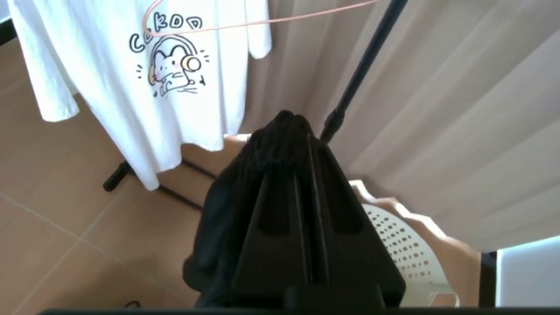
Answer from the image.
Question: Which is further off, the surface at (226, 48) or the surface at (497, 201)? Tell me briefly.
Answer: the surface at (497, 201)

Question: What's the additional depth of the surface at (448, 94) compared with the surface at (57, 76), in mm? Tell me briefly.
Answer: Depth difference is 325 millimetres.

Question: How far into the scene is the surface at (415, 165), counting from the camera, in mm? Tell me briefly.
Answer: The surface at (415, 165) sits about 1146 millimetres away.

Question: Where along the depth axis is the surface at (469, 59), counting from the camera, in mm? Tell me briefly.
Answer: Roughly 752 millimetres from the viewpoint.

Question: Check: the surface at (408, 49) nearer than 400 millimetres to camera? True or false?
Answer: False.

